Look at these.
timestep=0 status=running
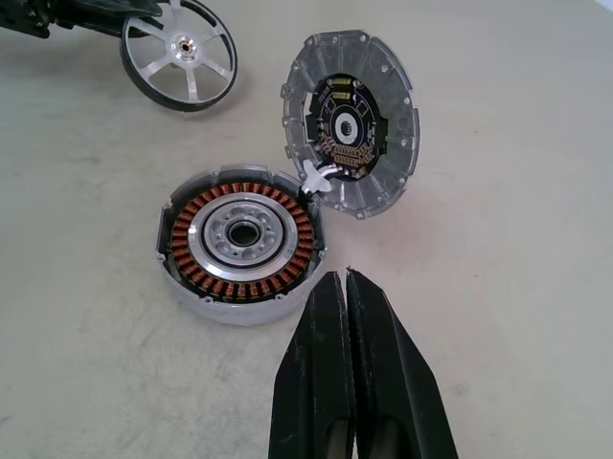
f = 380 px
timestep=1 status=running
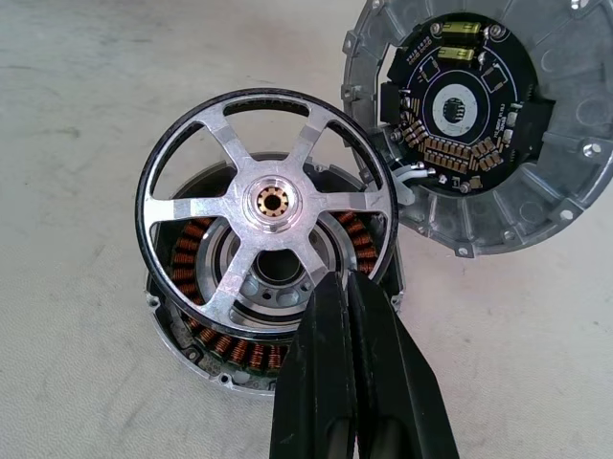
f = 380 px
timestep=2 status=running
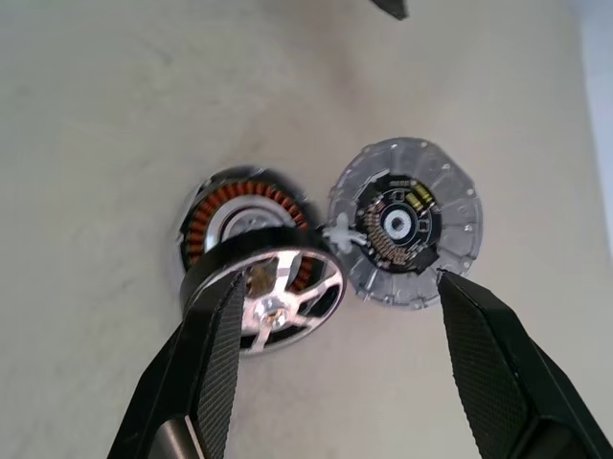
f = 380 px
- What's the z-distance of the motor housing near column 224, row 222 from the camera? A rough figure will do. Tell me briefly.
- About 204mm from the camera.
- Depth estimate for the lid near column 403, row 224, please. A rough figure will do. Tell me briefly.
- Estimated at 207mm.
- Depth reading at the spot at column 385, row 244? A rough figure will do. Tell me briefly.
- About 213mm.
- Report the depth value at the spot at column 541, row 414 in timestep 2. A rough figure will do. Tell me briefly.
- About 61mm from the camera.
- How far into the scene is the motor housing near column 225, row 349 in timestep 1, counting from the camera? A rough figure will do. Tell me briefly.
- About 122mm.
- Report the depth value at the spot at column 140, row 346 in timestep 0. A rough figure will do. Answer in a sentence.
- It's 185mm away.
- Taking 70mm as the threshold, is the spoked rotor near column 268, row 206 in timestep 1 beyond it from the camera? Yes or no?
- Yes
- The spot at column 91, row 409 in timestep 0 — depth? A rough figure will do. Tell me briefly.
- Roughly 167mm.
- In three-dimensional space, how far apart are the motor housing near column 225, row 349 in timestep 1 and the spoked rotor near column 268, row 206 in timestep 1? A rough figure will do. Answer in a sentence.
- The distance is about 48mm.
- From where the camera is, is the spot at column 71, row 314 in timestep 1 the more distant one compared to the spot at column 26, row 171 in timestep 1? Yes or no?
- No
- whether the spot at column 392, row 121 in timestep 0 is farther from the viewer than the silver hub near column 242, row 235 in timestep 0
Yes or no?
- No
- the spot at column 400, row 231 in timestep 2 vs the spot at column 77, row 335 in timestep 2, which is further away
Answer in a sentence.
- The spot at column 400, row 231 in timestep 2 is more distant.
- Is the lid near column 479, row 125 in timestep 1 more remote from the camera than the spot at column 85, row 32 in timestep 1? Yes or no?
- No
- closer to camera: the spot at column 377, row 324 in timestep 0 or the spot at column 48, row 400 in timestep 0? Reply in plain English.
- The spot at column 377, row 324 in timestep 0, by the look of it.
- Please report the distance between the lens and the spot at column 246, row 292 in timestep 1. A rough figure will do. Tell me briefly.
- Somewhere near 130mm.
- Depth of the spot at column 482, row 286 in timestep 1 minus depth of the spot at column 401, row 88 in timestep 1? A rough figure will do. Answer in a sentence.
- The spot at column 482, row 286 in timestep 1 sits 42mm further back.
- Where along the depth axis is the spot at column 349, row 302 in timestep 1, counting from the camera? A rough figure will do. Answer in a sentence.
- It's about 85mm away.
